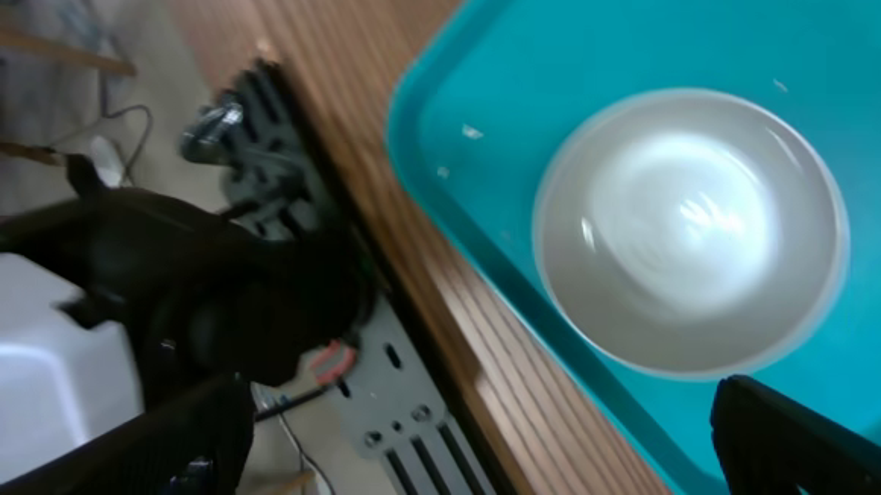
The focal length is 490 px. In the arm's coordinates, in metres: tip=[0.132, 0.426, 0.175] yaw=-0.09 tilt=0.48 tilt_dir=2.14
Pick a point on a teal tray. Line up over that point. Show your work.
Teal tray: at (770, 25)
Spot straight below the gripper: (578, 277)
Offset right in the picture ≈ 0.085 m
Offset up in the picture ≈ 0.120 m
Picture right, in the arm's axes = (cos(yaw), sin(yaw)) = (cos(-0.09), sin(-0.09)) = (0.996, -0.090)
Picture up, in the arm's axes = (-sin(yaw), cos(yaw)) = (0.090, 0.996)
Move = offset right × picture right + offset up × picture up = 0.085 × (0.996, -0.090) + 0.120 × (0.090, 0.996) = (0.095, 0.112) m
Goal = tip + move = (0.132, 0.426) + (0.095, 0.112) = (0.227, 0.538) m
Length of the move = √(0.095² + 0.112²) = 0.147 m
Lined up before the move (within 0.02 m)? 0.147 ≥ 0.02, so no
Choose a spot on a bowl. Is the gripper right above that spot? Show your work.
Bowl: at (690, 214)
Spot straight below the gripper: (578, 277)
Offset right in the picture ≈ 0.052 m
Offset up in the picture ≈ 0.030 m
Picture right, in the arm's axes = (cos(yaw), sin(yaw)) = (cos(-0.09), sin(-0.09)) = (0.996, -0.090)
Picture up, in the arm's axes = (-sin(yaw), cos(yaw)) = (0.090, 0.996)
Move = offset right × picture right + offset up × picture up = 0.052 × (0.996, -0.090) + 0.030 × (0.090, 0.996) = (0.054, 0.025) m
Goal = tip + move = (0.132, 0.426) + (0.054, 0.025) = (0.186, 0.451) m
Length of the move = √(0.054² + 0.025²) = 0.060 m
Lined up (within 0.02 m)? 0.060 ≥ 0.02, so no
